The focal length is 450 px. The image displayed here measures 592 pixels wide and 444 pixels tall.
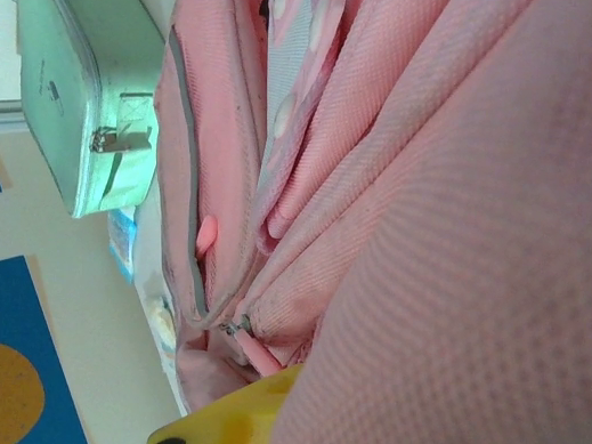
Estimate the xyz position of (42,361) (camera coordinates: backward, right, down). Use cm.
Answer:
(-69.7, -38.6, 21.3)

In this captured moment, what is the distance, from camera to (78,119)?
0.461 m

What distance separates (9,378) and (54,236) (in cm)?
22.3

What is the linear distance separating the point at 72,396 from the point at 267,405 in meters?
0.757

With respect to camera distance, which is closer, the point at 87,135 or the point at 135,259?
the point at 87,135

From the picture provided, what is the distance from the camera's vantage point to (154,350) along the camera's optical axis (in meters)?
0.786

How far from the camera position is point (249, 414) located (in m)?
0.071

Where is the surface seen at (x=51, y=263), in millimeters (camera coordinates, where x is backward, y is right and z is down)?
(-744, -396, 67)

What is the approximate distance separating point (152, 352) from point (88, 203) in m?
0.340

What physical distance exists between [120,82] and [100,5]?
9.3 cm

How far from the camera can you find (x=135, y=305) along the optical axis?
0.793m

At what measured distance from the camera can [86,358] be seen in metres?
0.729

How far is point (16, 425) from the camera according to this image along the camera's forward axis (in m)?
0.657

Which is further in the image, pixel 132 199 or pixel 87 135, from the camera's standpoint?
pixel 132 199

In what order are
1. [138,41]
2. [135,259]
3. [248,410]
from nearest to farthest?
[248,410] → [138,41] → [135,259]

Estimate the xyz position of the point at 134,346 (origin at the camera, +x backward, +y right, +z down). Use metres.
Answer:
(-0.772, -0.275, 0.212)

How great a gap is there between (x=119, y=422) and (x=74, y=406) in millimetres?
73

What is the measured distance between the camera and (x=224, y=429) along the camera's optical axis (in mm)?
67

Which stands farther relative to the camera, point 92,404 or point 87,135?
point 92,404

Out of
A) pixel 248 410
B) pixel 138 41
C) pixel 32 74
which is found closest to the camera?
pixel 248 410

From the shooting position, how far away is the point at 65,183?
563 mm

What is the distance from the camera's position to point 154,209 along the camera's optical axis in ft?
1.951

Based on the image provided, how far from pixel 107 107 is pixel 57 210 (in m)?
0.405
